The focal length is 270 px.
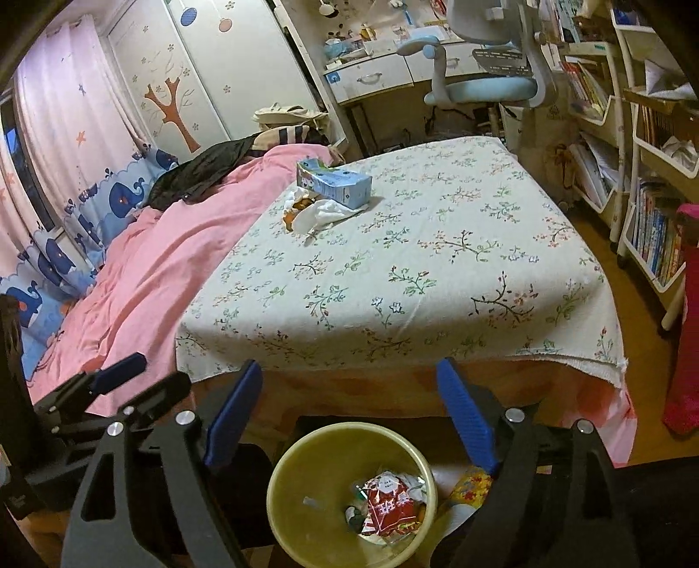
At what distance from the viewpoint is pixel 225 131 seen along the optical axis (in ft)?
4.215

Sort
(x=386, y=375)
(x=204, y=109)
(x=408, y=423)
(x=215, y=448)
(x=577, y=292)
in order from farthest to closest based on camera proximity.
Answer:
(x=204, y=109)
(x=408, y=423)
(x=386, y=375)
(x=577, y=292)
(x=215, y=448)

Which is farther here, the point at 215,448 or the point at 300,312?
the point at 300,312

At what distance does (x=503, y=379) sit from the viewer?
26.2 cm

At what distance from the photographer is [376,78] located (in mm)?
1023

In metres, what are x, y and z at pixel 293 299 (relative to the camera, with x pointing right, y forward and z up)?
(-0.057, 0.271, -0.005)

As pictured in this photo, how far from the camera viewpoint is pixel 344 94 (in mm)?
1115

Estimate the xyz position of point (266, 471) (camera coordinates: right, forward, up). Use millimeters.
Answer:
(-135, 357, -291)

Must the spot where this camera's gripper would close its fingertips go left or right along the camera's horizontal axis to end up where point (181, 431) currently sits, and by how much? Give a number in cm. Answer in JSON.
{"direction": "left", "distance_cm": 5.2}

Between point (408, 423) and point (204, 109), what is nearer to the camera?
point (408, 423)

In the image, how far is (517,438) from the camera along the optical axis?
58 millimetres

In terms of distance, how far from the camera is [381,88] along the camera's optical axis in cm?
105.7

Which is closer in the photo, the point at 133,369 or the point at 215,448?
the point at 215,448

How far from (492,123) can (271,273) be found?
0.956 m

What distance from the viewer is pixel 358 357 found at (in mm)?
260

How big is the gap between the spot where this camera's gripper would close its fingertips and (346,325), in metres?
0.104

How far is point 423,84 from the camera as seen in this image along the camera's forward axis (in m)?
1.018

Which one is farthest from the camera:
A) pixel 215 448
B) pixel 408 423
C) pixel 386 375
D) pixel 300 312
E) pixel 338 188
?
pixel 408 423

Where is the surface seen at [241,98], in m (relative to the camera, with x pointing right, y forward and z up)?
(-0.613, 1.140, 1.111)

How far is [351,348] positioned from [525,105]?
0.854 m

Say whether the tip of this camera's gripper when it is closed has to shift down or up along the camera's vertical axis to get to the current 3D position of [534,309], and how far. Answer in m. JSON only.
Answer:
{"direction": "up", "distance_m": 0.025}

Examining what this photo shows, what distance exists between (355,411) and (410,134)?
1785mm

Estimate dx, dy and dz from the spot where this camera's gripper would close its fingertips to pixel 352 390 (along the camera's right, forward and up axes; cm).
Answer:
(0.3, 21.8, -9.3)

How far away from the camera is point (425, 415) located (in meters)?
0.376

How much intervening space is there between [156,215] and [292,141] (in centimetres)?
84.5

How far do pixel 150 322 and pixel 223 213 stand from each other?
0.316m
